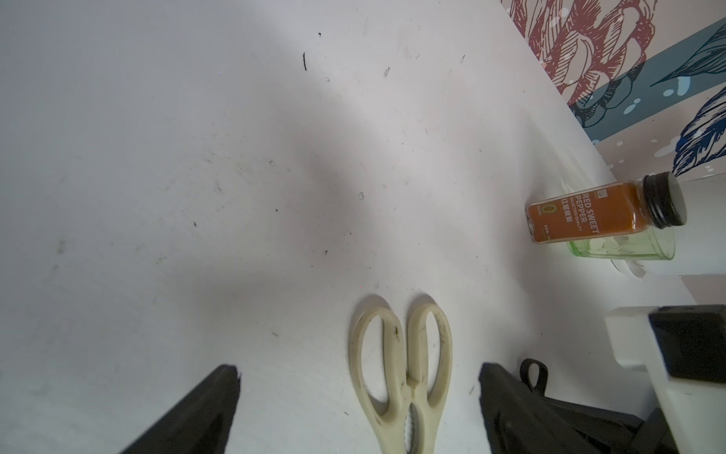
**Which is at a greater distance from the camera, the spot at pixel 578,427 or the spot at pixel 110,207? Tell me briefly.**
The spot at pixel 578,427.

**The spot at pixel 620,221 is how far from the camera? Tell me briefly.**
Roughly 23.2 centimetres from the viewpoint.

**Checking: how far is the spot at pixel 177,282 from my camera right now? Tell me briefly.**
Roughly 13.0 centimetres.

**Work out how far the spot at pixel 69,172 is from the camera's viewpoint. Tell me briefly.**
11.6 centimetres, roughly.

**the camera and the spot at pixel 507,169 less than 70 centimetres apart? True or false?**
true

